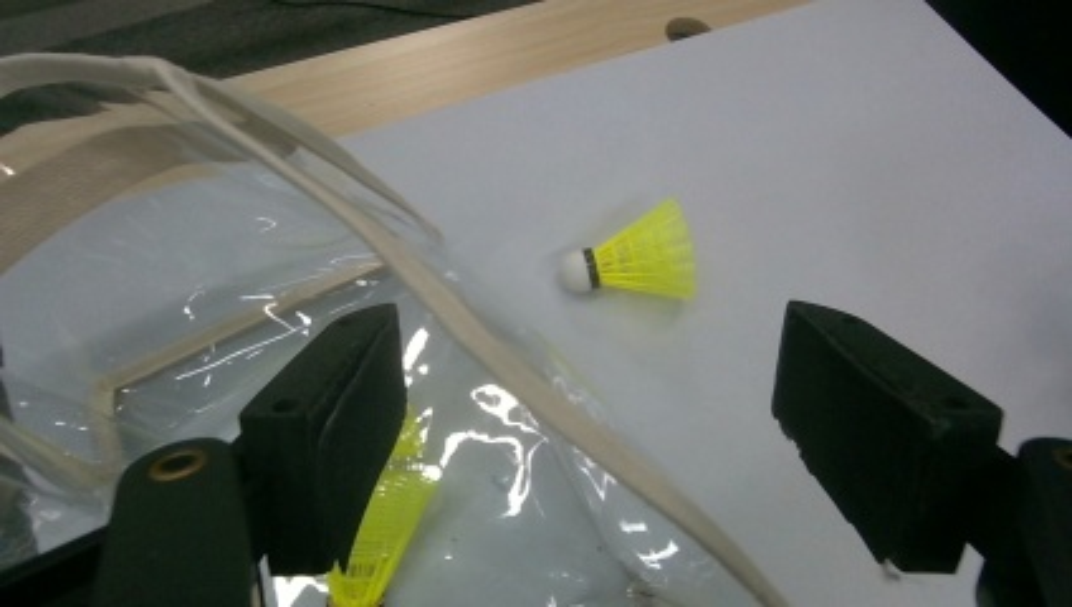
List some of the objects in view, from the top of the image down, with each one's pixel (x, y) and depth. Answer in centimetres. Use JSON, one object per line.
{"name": "clear plastic bag", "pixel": [175, 239], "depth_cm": 32.9}
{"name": "yellow shuttlecock", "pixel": [653, 254], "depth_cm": 32.9}
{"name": "yellow shuttlecock", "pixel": [403, 491], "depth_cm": 28.1}

